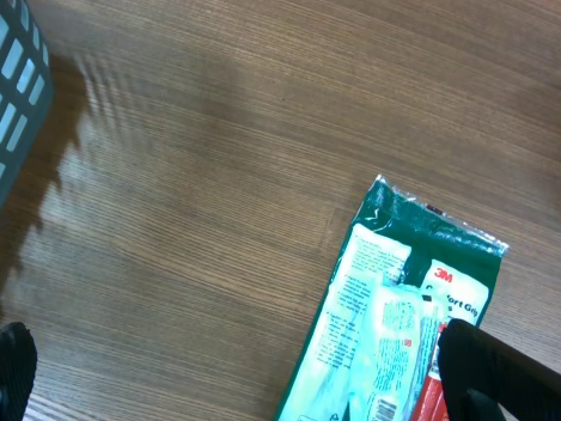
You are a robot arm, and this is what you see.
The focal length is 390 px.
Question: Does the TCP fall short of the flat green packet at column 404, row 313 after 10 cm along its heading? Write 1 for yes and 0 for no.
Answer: 1

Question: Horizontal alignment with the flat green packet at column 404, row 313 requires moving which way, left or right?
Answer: right

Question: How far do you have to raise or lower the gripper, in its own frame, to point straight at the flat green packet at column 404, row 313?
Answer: down by 12.4 cm

